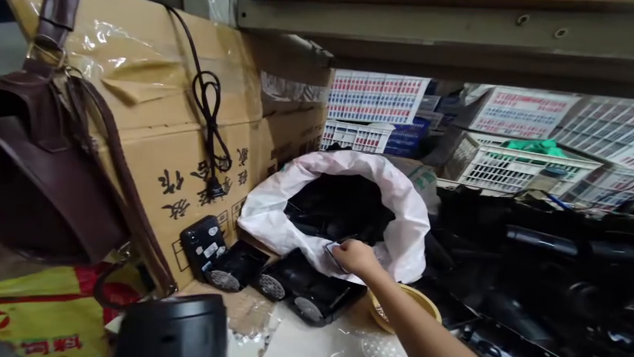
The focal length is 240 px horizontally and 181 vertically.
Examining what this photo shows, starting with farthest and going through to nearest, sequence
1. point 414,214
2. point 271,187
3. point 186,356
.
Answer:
point 271,187 > point 414,214 > point 186,356

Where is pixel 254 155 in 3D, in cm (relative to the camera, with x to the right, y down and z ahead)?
(-12.5, -6.0, 47.7)

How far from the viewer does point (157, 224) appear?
0.28 meters

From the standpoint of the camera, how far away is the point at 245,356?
0.927 feet

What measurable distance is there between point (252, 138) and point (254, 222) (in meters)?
0.21

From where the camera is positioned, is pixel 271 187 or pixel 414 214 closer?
pixel 414 214

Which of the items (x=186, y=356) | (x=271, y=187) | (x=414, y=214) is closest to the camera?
(x=186, y=356)

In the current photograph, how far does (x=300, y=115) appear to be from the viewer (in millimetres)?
738

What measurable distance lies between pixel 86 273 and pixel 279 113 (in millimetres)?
590

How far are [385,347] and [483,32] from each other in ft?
1.75

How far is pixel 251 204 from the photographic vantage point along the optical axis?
48.5cm

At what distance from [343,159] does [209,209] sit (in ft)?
0.87

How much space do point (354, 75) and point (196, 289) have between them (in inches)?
78.44

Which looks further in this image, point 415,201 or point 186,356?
point 415,201

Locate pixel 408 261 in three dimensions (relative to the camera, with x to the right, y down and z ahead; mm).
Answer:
(169, 206, 459)

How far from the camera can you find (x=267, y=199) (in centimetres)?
48.5

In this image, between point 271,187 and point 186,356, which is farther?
point 271,187

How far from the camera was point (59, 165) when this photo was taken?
0.18 meters

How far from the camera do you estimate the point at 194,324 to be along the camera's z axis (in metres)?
0.14

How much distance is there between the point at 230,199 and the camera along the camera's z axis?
17.27 inches

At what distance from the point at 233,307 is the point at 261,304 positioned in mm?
44

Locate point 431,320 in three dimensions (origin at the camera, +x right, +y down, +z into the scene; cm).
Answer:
(13.3, 22.0, 27.7)

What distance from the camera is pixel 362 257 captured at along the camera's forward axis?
38.2cm
